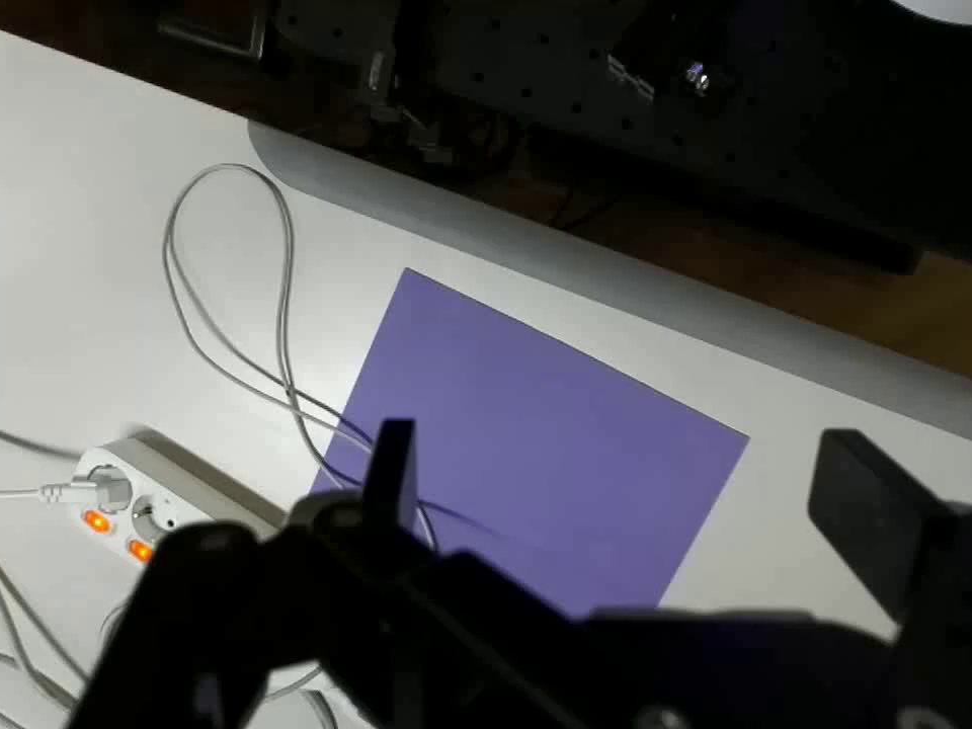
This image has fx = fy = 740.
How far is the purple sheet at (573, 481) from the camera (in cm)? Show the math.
Real size ≈ 25.6 cm
Opposite edges: (360, 374), (692, 542)
Size in the image = √((692 − 360)² + (542 − 374)²) = 372 px
Depth = focal length × real size ÷ size in the image = 740 × 25.6 ÷ 372 = 50.9 cm
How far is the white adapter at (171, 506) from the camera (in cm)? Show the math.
Real size ≈ 8.5 cm
Opposite edges: (137, 562), (200, 461)
Size in the image = √((200 − 137)² + (562 − 461)²) = 119 px
Depth = focal length × real size ÷ size in the image = 740 × 8.5 ÷ 119 = 52.9 cm
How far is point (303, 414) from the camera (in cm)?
54.7
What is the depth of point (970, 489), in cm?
45.9
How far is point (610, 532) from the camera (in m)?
0.510
